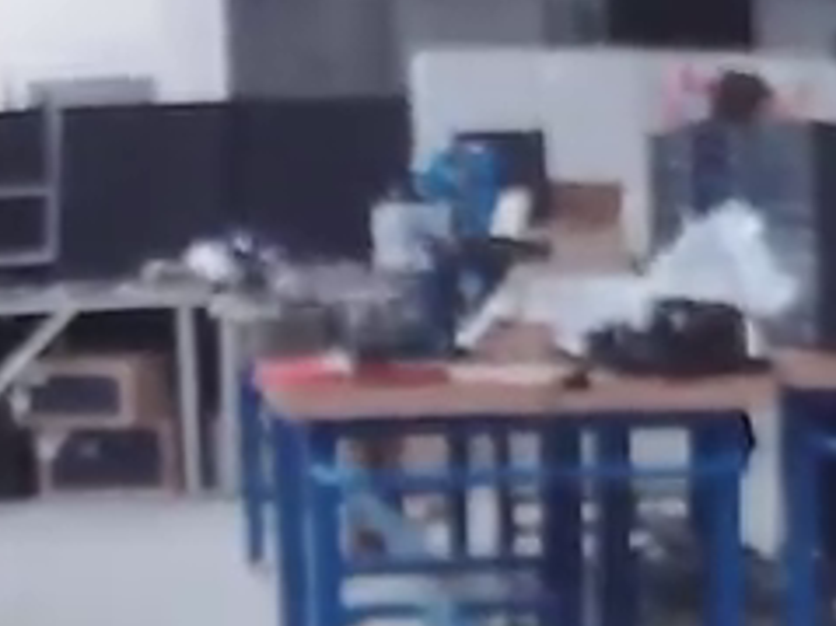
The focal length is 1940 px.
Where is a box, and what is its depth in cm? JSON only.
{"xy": [78, 459], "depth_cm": 739.7}
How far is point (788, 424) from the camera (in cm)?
321.0
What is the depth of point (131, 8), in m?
8.582
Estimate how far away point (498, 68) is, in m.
6.833
